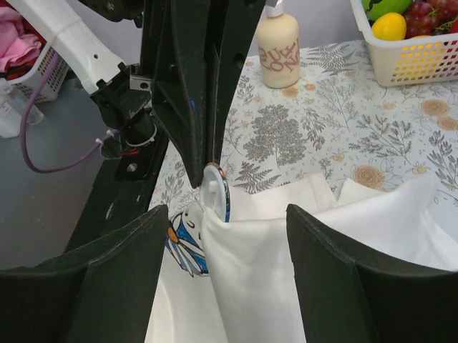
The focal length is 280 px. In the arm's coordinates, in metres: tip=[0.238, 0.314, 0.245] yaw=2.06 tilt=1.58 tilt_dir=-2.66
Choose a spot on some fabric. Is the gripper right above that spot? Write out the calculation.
Fabric: at (247, 251)
Where the gripper would land: (226, 210)
Gap right in the picture ≈ 0.007 m
Gap up in the picture ≈ -0.014 m
Picture right, in the arm's axes = (cos(yaw), sin(yaw)) = (cos(2.06), sin(2.06)) = (-0.470, 0.883)
Picture up, in the arm's axes = (-sin(yaw), cos(yaw)) = (-0.883, -0.470)
Move = gap right × picture right + gap up × picture up = 0.007 × (-0.470, 0.883) + (-0.014) × (-0.883, -0.470) = (0.009, 0.013) m
Target = tip + move = (0.238, 0.314) + (0.009, 0.013) = (0.247, 0.327) m
Length of the move = √(0.009² + 0.013²) = 0.016 m
Lined up (within 0.02 m)? 0.016 < 0.02, so yes
